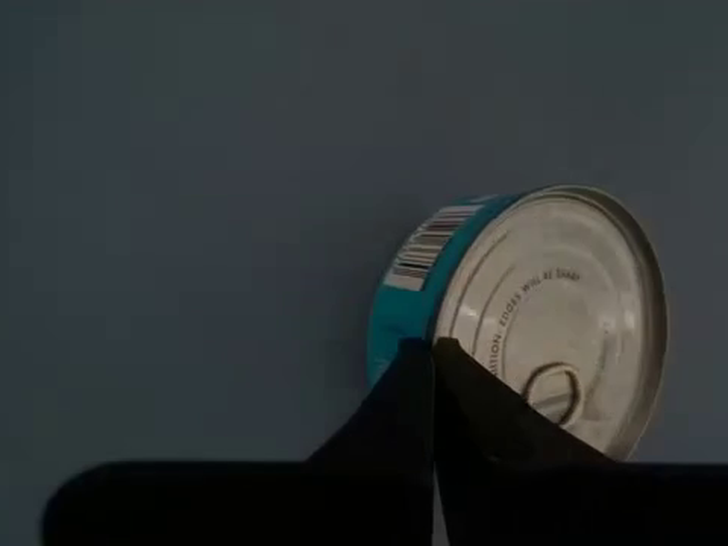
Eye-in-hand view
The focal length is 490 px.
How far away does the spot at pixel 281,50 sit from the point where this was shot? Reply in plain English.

Maybe 6.8 inches.

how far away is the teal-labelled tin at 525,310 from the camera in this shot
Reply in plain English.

Depth: 5.0 inches.

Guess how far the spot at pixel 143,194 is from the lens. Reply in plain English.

I'd say 6.2 inches.

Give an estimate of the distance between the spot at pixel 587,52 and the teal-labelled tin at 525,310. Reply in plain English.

I get 5.4 inches.

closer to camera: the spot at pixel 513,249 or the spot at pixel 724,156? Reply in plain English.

The spot at pixel 513,249 sits closer.

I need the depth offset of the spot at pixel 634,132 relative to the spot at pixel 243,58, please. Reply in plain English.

The spot at pixel 634,132 is 1.4 inches farther back.

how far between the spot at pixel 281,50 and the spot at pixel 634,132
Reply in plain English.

Somewhere around 5.8 inches.

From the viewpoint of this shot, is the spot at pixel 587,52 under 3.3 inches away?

Nope

